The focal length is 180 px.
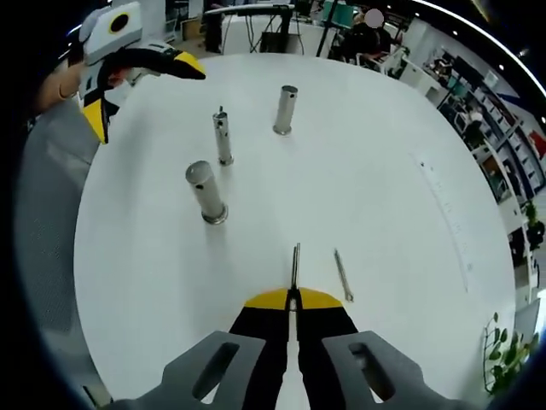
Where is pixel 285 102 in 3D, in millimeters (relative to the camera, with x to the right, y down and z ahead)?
(1, -122, 185)

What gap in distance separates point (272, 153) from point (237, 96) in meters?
0.150

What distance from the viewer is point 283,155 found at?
21.1 centimetres

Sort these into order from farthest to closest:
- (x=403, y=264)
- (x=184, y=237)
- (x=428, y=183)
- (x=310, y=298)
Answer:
(x=428, y=183) > (x=403, y=264) > (x=184, y=237) > (x=310, y=298)

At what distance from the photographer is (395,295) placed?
0.508ft

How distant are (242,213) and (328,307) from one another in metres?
0.119

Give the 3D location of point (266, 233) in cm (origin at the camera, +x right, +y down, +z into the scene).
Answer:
(-1.7, 2.4, 16.6)

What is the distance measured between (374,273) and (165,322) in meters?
0.212

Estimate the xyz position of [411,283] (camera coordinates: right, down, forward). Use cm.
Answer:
(15.2, 9.0, 16.3)

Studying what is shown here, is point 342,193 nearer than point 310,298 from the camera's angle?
No

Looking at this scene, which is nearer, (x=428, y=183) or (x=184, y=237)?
(x=184, y=237)

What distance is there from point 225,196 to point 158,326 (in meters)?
0.150

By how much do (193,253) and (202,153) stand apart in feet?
0.391

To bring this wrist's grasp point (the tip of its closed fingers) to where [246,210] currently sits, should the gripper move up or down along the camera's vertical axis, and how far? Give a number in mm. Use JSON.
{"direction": "up", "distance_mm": 59}

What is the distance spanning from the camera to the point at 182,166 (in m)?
0.183

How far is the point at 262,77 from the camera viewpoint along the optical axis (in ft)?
0.996

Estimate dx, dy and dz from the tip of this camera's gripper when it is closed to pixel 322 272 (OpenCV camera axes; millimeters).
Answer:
(32, -2, 32)

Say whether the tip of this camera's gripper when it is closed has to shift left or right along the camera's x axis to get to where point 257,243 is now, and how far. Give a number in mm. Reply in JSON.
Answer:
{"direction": "left", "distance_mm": 29}

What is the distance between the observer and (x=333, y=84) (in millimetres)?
337

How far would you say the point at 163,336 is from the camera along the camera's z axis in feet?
0.344

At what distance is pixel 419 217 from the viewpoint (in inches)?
8.13

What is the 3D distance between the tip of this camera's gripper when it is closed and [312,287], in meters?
0.033

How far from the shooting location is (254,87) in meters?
0.278

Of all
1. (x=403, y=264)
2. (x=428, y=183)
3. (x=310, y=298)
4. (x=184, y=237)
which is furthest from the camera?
(x=428, y=183)

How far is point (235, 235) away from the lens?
0.527 feet

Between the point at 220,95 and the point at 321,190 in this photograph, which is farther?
the point at 220,95

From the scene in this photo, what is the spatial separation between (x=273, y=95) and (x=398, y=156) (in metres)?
0.242
